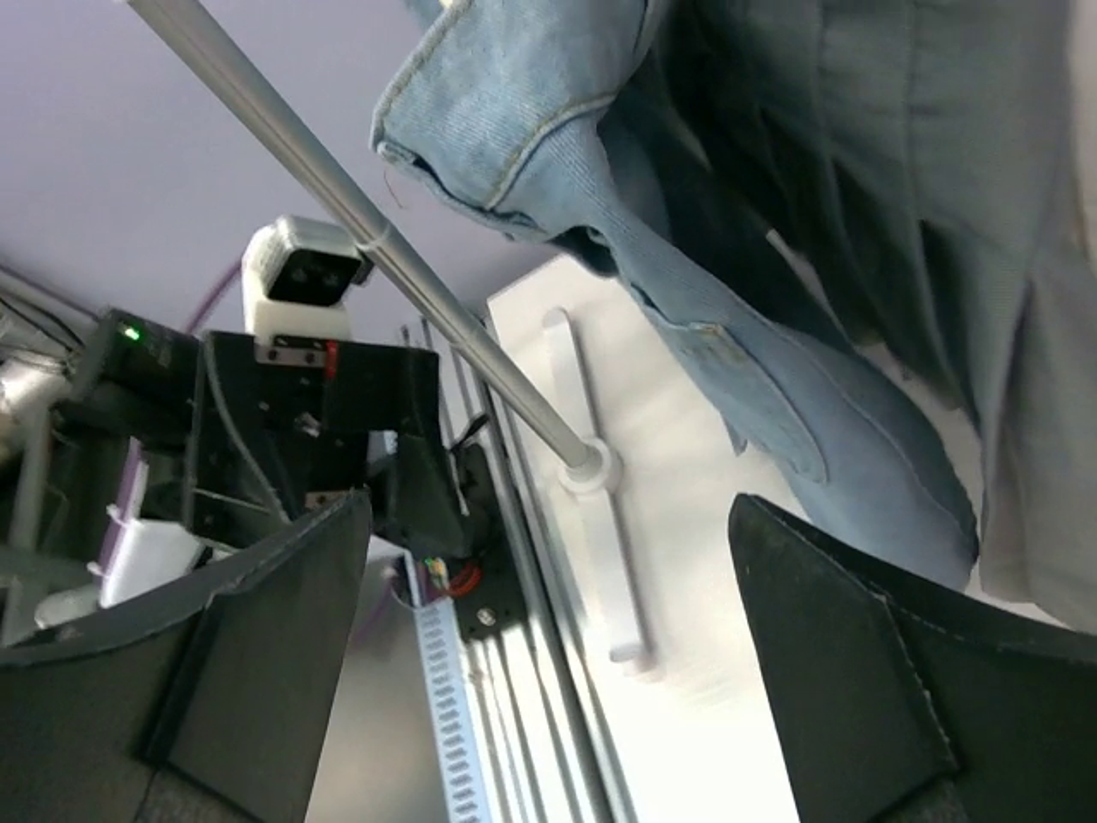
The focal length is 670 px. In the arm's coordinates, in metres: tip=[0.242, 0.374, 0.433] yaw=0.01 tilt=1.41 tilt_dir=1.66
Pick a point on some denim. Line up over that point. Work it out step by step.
Denim: pixel (501, 112)
Spot straight below the gripper: (809, 705)
Error right in the image ≈ 0.002 m
Error up in the image ≈ 0.099 m
Image right, in the arm's axes = (cos(yaw), sin(yaw)) = (cos(0.01), sin(0.01)) = (1.000, 0.010)
Image up, in the arm's axes = (-sin(yaw), cos(yaw)) = (-0.010, 1.000)
Move = error right × image right + error up × image up = 0.002 × (1.000, 0.010) + 0.099 × (-0.010, 1.000) = (0.001, 0.099) m
Goal = tip + move = (0.242, 0.374) + (0.001, 0.099) = (0.243, 0.473) m
Distance to move = √(0.001² + 0.099²) = 0.099 m
Lined up already (within 0.02 m)? 0.099 ≥ 0.02, so no
